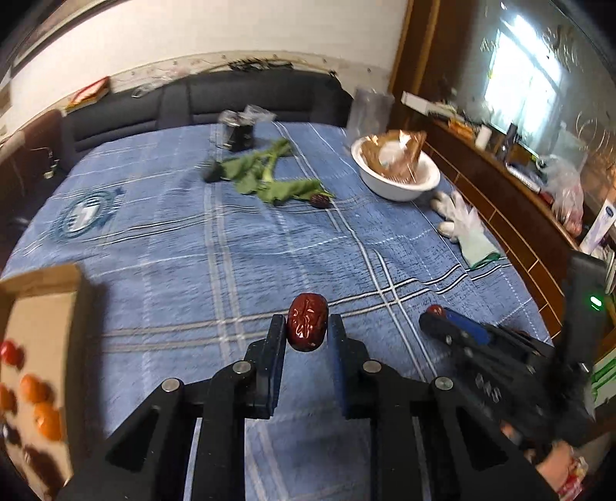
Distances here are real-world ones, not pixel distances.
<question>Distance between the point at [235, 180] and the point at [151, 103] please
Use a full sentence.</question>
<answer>Taking depth into account, the point at [235, 180] and the point at [151, 103] are 1.093 m apart.</answer>
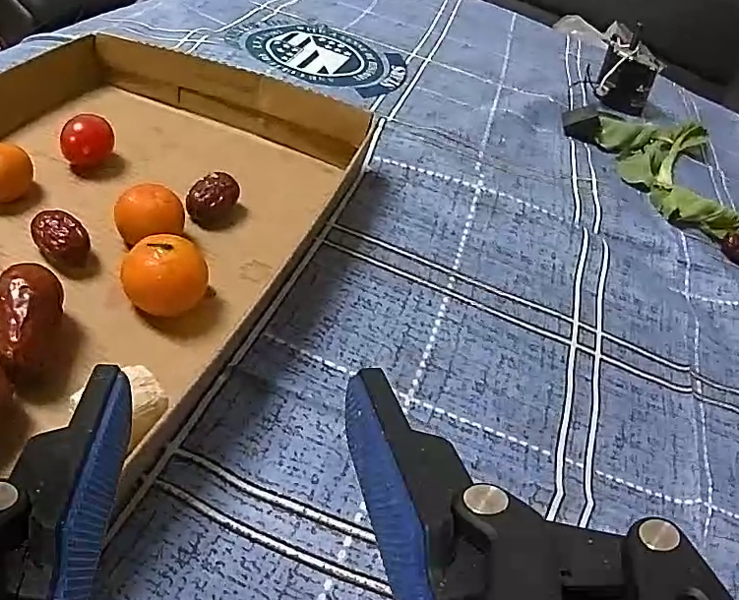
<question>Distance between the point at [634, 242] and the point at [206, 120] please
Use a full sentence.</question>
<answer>Taking depth into account, the point at [634, 242] and the point at [206, 120] are 0.290 m apart.</answer>
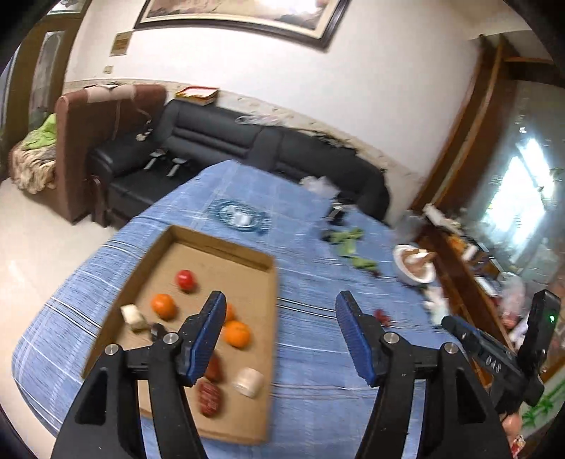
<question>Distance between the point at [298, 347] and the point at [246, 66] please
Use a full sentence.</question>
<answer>Taking depth into account, the point at [298, 347] and the point at [246, 66] are 1.794 m apart.</answer>
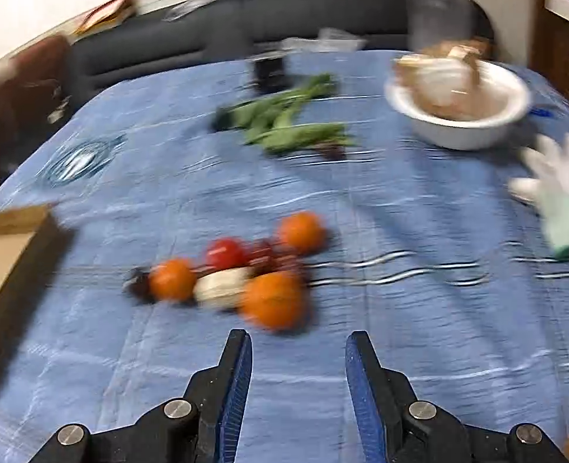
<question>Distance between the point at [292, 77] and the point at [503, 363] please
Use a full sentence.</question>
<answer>Taking depth into account, the point at [292, 77] and the point at [503, 363] are 0.499 m apart.</answer>
